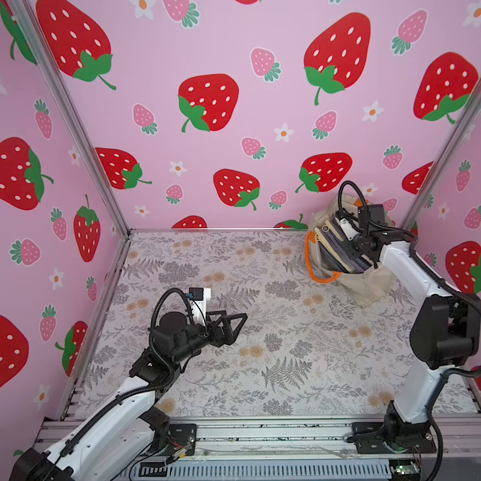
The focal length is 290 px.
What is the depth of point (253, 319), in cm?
98.2
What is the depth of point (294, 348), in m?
0.916
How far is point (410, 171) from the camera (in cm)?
107.1
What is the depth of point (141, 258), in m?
1.143
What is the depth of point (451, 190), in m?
0.973
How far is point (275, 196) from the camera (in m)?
1.153
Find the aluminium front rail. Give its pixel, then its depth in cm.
(464, 450), 74.5 cm
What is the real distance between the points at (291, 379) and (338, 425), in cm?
16.5
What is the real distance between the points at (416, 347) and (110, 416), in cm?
56.0
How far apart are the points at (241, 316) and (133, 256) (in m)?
0.639
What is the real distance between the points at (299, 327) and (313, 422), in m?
0.276
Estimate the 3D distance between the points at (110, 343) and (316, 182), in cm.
90.3
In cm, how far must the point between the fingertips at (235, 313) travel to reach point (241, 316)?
5.4
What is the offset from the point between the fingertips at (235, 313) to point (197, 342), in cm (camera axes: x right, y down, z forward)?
-8.2, 4.9, -9.8
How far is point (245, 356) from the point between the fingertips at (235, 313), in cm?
20.3
